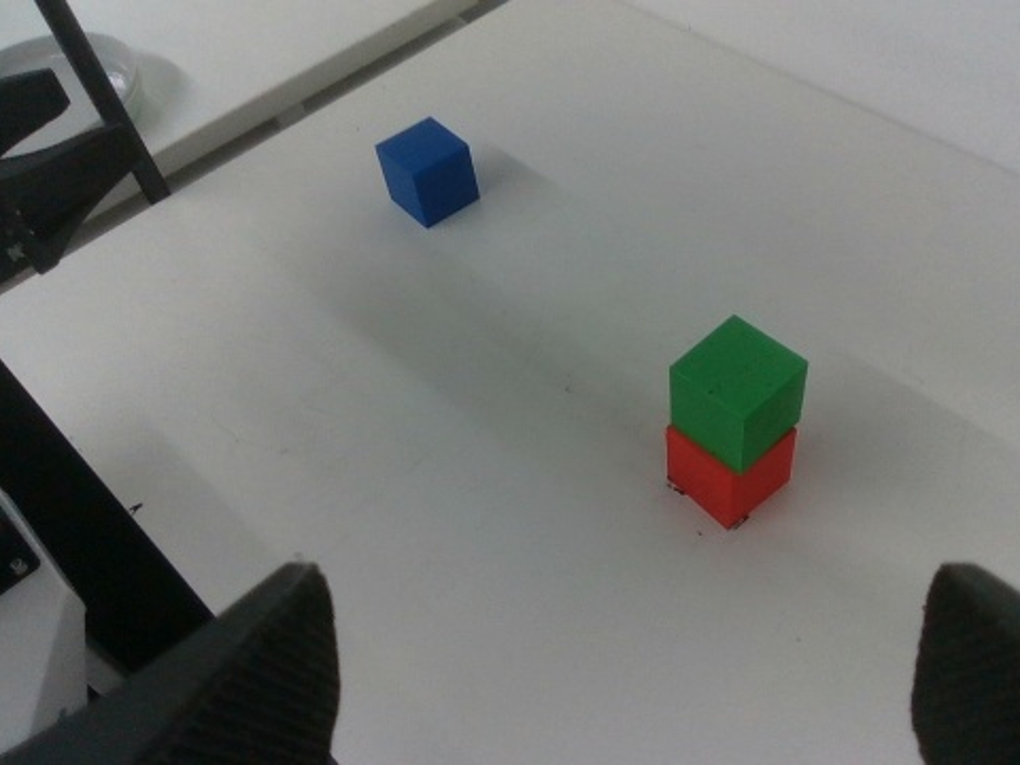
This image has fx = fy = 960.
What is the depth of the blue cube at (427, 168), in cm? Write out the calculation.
True span ~ 6.6 cm
Endpoints: (407, 130), (451, 213)
Span in pixels = sqrt((451 - 407)**2 + (213 - 130)**2) = 94 px
Depth = focal length * true span / span in pixels = 960 * 6.6 / 94 = 67.4 cm
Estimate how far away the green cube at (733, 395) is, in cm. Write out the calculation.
True span ~ 6.5 cm
Endpoints: (692, 437), (782, 347)
Span in pixels = sqrt((782 - 692)**2 + (437 - 347)**2) = 127 px
Depth = focal length * true span / span in pixels = 960 * 6.5 / 127 = 49.1 cm
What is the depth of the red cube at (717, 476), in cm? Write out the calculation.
True span ~ 6.7 cm
Endpoints: (667, 476), (788, 478)
Span in pixels = sqrt((788 - 667)**2 + (478 - 476)**2) = 121 px
Depth = focal length * true span / span in pixels = 960 * 6.7 / 121 = 53.2 cm
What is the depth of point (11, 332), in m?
0.69
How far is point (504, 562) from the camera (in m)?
0.54
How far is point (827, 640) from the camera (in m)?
0.49
